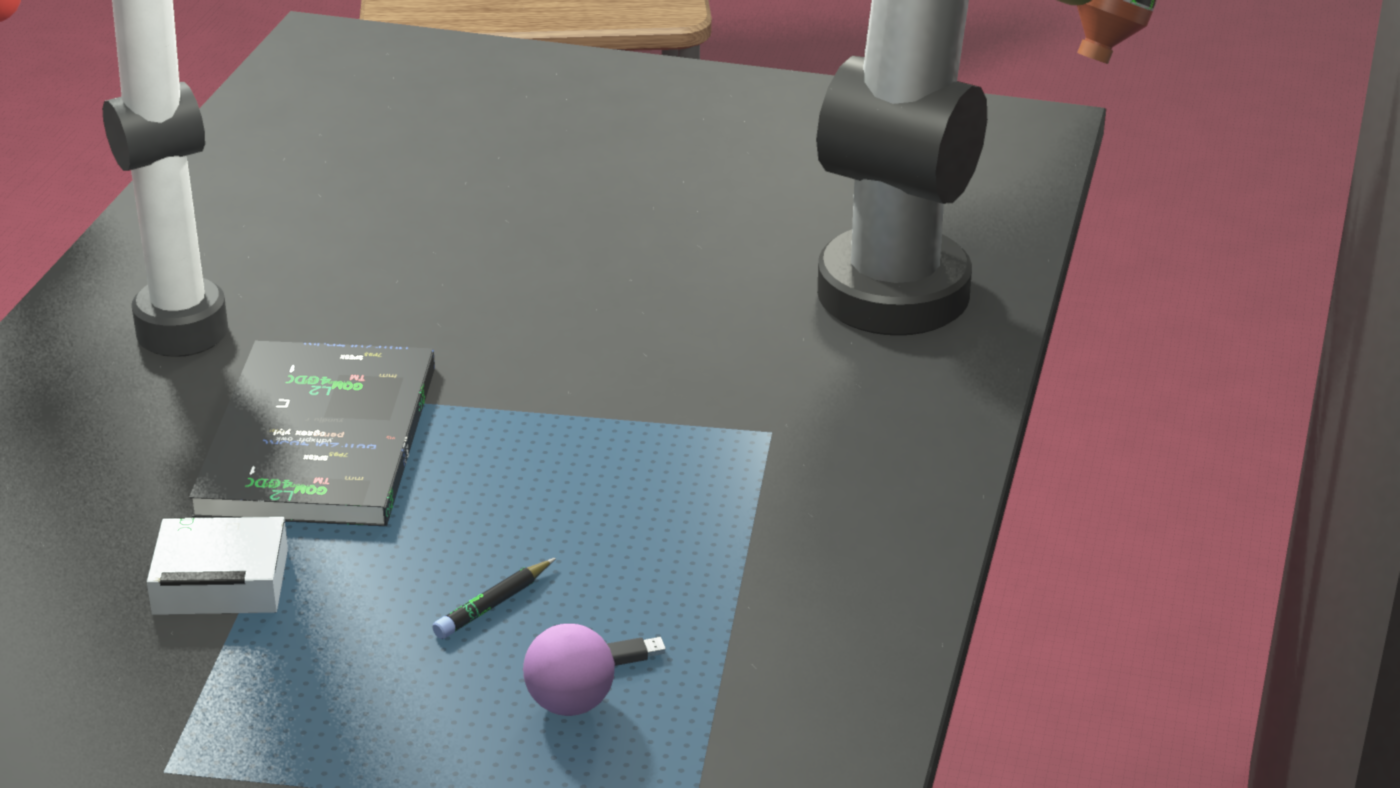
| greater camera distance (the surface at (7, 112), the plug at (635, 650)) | The surface at (7, 112) |
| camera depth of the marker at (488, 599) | 1.59 m |
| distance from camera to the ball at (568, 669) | 1.48 m |
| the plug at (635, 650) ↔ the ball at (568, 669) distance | 0.08 m |
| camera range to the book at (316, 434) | 1.74 m |
